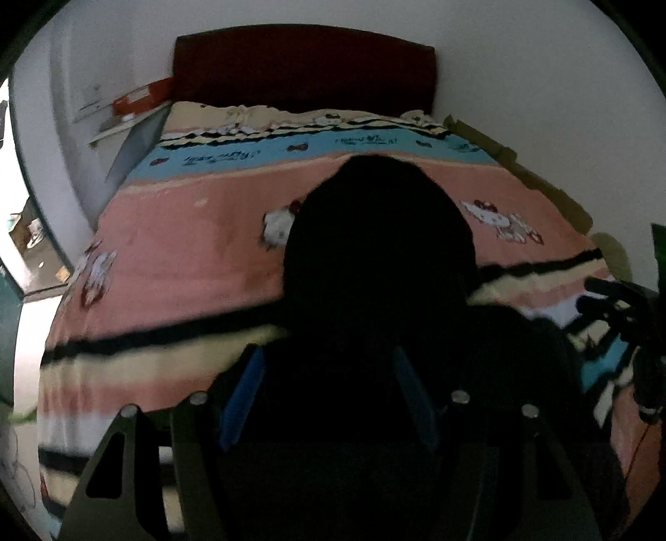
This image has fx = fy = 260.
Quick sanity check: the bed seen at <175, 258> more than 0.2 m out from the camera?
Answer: yes
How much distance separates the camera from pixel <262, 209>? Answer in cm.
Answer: 49.6 cm from the camera.
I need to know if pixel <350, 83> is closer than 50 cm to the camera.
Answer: no
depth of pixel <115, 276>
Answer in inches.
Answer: I'd estimate 13.0 in.
